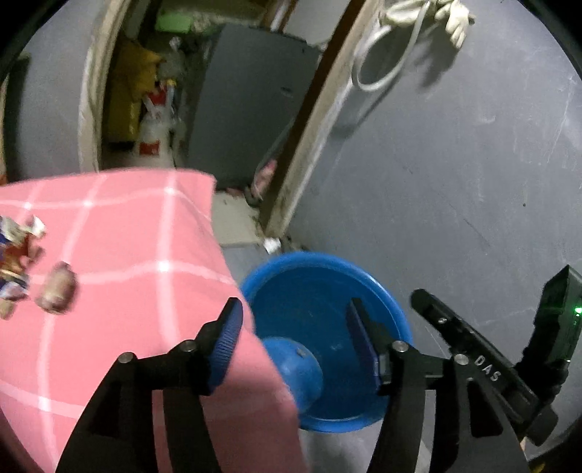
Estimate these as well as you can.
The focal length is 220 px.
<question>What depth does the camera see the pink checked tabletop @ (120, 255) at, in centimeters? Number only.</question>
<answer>14.3</answer>
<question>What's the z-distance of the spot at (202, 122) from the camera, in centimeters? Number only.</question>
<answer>78.4</answer>
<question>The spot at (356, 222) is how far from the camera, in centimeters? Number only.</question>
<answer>75.8</answer>
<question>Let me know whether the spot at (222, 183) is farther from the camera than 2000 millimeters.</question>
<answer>No</answer>
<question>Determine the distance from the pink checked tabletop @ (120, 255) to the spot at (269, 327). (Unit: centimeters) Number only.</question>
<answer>38.4</answer>
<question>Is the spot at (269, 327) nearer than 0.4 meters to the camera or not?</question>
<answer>No</answer>
